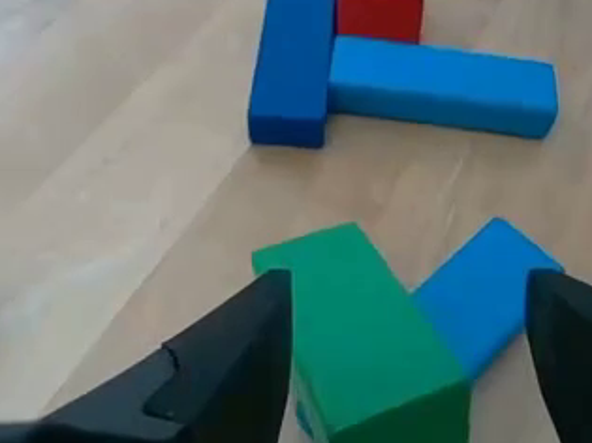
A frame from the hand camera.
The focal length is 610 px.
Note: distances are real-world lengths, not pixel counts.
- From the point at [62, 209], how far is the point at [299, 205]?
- Around 6.9 cm, point to point.
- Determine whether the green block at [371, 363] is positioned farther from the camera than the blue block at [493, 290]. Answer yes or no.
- No.
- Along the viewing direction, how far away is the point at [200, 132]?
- 20.1 cm.
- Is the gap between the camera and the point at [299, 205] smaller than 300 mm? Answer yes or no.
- Yes.
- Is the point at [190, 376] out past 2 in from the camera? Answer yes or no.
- Yes.
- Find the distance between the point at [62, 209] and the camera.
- Around 18.4 cm.
